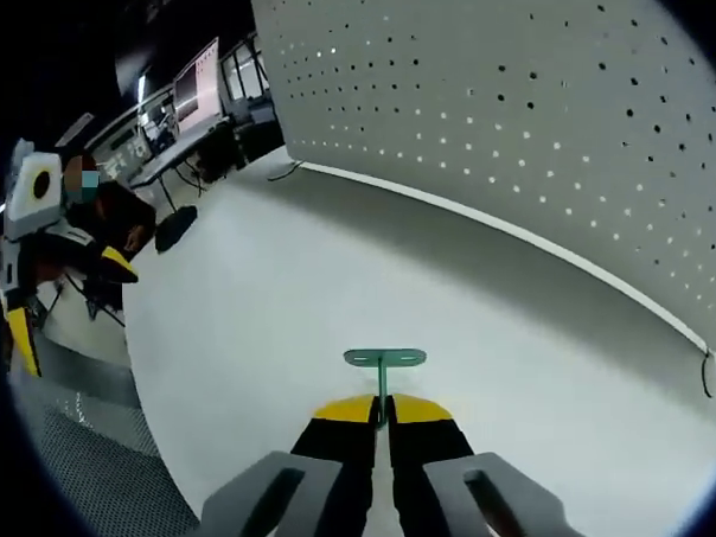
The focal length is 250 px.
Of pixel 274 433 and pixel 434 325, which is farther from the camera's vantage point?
pixel 434 325

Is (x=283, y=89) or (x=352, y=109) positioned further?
(x=283, y=89)

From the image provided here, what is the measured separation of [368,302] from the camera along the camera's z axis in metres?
0.190

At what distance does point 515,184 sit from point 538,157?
0.036 metres

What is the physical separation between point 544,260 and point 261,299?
0.857ft

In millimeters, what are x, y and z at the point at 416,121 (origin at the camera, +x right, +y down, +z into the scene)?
(53, -143, 207)

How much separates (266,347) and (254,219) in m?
0.195

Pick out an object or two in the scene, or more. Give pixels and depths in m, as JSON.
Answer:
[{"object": "small green hook", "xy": [384, 363], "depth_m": 0.127}, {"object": "white pegboard mounting plate", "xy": [518, 116], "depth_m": 0.137}]

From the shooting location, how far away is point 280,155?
1.564ft

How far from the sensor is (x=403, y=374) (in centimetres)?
14.7

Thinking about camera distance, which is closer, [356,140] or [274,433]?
[274,433]

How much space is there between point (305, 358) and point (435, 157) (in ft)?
0.704

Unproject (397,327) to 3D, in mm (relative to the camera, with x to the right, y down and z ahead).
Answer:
(28, 42, 171)

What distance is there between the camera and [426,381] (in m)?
0.141

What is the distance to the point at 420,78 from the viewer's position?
171 mm

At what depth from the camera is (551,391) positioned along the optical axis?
0.367 feet

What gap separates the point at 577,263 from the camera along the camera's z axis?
0.555ft

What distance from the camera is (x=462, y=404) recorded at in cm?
12.5
